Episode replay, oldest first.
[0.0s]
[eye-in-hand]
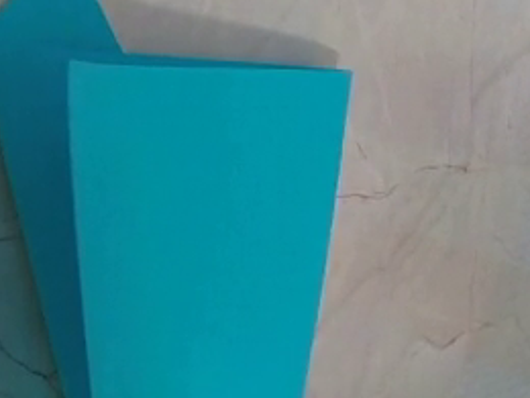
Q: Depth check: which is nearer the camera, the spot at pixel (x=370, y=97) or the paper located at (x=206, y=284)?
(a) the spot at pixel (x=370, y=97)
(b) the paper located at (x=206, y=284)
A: b
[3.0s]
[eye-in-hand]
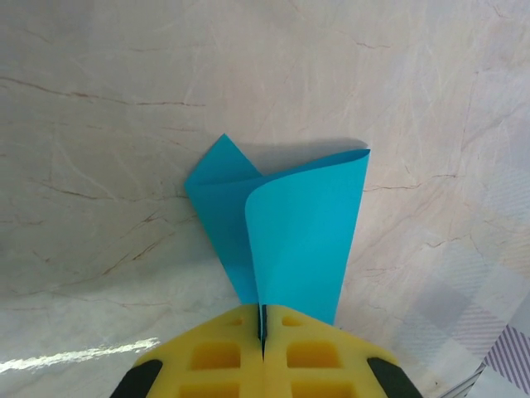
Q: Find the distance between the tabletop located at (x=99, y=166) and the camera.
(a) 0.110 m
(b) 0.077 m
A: b
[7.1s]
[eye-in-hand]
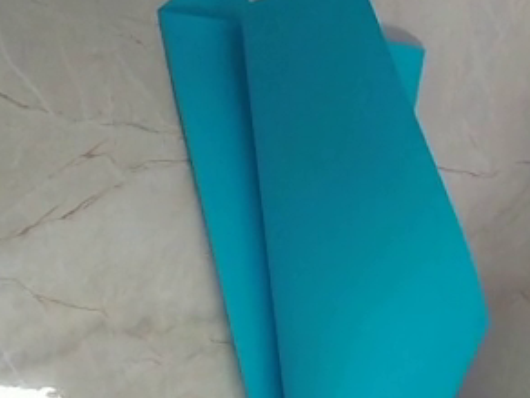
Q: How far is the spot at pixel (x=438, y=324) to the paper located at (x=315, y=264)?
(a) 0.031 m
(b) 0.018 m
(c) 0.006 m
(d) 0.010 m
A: a
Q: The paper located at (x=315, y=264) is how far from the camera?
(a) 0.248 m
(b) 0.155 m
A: b
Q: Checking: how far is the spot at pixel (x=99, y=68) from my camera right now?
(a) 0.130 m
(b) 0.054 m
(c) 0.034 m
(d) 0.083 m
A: a
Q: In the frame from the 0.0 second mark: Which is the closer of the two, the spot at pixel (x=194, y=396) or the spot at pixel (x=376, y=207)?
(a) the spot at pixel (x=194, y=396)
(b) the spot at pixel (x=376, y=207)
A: a
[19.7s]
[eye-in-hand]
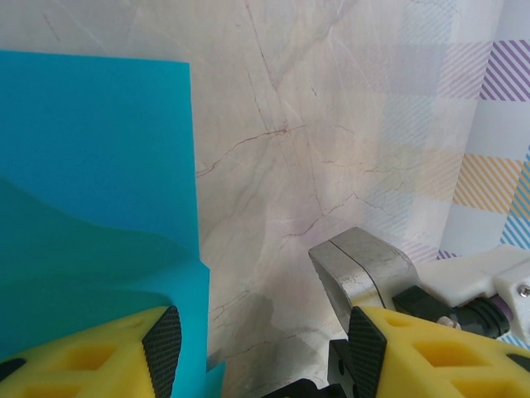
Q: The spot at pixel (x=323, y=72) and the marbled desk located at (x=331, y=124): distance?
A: 0.025 m.
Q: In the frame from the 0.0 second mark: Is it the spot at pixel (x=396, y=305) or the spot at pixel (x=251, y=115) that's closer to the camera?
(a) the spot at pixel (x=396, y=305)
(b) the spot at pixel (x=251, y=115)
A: b
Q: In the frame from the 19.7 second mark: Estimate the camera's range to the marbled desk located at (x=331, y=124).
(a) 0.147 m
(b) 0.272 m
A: a
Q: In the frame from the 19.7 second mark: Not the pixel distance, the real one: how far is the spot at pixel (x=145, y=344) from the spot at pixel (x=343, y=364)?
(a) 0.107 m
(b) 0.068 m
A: a
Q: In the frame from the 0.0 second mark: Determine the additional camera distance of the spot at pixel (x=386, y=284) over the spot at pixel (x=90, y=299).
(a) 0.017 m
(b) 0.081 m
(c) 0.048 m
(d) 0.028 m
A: b
